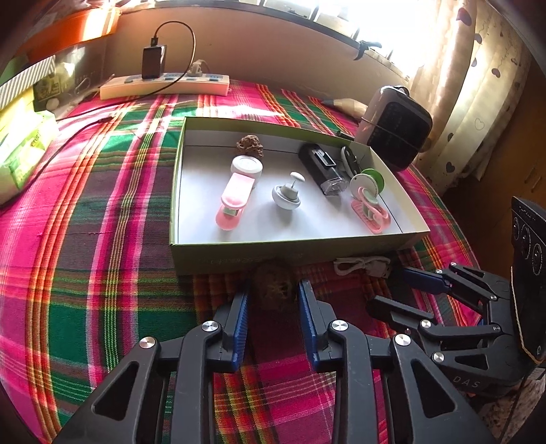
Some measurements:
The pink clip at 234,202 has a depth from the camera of 13 centimetres.
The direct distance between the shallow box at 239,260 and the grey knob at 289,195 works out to 7 centimetres.
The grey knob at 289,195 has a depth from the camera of 17 centimetres.
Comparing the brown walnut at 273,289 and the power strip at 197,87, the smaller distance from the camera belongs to the brown walnut.
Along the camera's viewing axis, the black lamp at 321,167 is 21 centimetres out.
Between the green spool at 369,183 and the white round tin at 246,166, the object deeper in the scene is the green spool.
